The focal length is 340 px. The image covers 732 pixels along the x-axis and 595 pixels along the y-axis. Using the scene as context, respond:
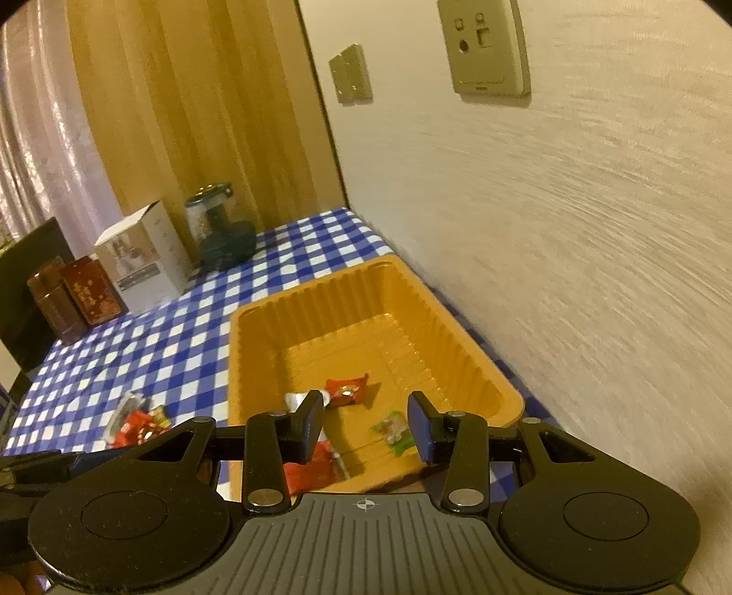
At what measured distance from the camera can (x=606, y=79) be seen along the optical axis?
0.345 feet

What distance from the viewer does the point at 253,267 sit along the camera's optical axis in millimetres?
636

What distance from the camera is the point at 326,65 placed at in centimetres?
51.5

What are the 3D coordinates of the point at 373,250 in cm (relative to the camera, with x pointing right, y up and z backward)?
(1.4, 11.3, -57.5)

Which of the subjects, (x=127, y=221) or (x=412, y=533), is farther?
(x=127, y=221)

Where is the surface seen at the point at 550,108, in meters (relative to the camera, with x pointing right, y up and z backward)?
(0.110, 0.124, -0.153)

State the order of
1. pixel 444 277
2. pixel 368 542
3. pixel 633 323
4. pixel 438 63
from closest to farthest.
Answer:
pixel 368 542 → pixel 633 323 → pixel 438 63 → pixel 444 277

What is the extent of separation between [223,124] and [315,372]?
22.46 inches

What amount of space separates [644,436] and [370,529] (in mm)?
217

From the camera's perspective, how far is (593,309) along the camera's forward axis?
0.614 feet

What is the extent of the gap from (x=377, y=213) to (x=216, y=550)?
1.986 feet

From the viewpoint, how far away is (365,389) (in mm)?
331

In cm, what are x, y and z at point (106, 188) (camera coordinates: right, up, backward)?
(-122.5, 61.2, -119.5)

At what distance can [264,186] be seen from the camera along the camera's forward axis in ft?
2.31

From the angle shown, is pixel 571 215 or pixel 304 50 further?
pixel 304 50

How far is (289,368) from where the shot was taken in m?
0.39

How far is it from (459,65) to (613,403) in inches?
10.62

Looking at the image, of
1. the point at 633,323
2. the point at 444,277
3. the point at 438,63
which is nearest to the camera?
the point at 633,323

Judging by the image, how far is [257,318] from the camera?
399 mm

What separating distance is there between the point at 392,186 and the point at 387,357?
10.13 inches

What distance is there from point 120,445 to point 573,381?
480mm

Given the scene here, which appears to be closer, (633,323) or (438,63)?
(633,323)

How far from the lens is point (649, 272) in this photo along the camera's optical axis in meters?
0.13
